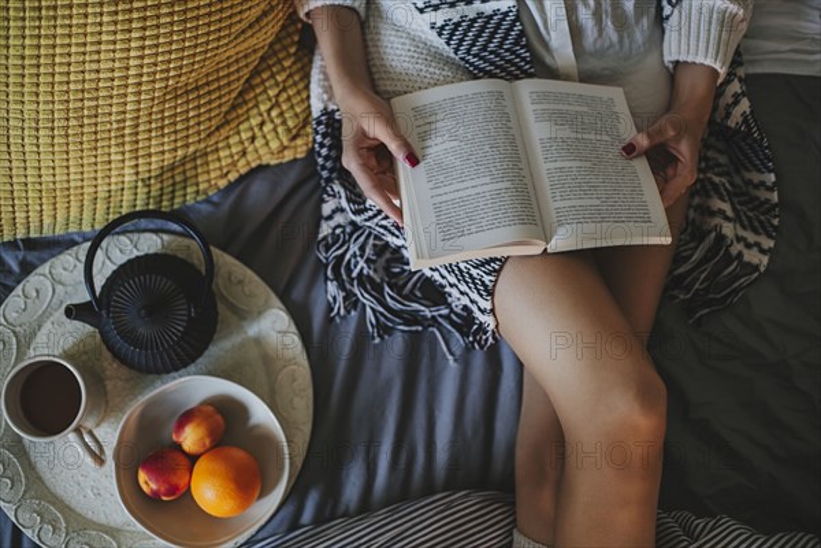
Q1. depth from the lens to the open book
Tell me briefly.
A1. 1.050 m from the camera.

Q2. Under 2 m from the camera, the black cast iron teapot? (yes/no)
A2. Yes

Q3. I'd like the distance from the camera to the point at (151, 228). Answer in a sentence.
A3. That's 1.186 m.

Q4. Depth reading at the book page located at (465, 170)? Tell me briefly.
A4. Roughly 1.045 m from the viewpoint.

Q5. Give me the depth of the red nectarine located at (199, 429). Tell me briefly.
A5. Roughly 1.098 m from the viewpoint.

